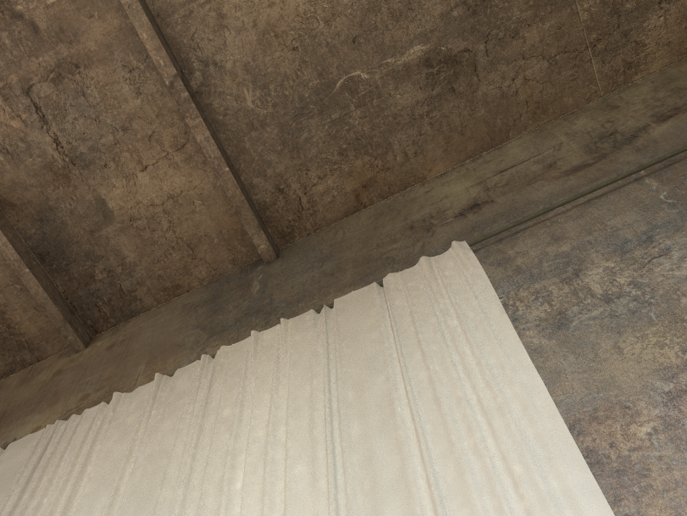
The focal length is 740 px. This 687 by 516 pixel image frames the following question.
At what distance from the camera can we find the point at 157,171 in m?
10.3

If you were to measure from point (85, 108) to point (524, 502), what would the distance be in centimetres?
799

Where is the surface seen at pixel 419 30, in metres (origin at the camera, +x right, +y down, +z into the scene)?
(0.93, -2.77, 9.84)

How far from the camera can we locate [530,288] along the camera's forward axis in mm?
6678

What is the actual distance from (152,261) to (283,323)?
363cm

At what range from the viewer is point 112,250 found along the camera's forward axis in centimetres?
1066

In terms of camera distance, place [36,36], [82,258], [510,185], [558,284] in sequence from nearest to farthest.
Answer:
[558,284] → [510,185] → [36,36] → [82,258]

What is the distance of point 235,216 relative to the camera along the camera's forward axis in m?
10.6

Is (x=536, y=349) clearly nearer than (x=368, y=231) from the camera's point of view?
Yes

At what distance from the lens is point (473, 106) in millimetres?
10199

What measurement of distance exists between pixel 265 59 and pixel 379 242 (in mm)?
2764

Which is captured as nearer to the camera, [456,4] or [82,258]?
[456,4]

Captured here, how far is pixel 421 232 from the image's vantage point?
8.94 metres

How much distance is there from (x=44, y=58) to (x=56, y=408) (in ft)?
14.5

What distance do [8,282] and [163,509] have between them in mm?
6319

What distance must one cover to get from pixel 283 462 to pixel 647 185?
14.5 ft

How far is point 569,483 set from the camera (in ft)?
13.8

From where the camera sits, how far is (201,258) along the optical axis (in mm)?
10768

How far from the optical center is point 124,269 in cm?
1077

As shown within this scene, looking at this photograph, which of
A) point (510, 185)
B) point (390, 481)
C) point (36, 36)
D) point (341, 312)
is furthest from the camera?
point (36, 36)

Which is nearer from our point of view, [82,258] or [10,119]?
[10,119]

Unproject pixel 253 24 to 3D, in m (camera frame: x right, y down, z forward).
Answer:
(-1.12, -2.85, 9.72)

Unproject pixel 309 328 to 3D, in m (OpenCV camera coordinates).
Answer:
(-0.34, 0.71, 7.56)
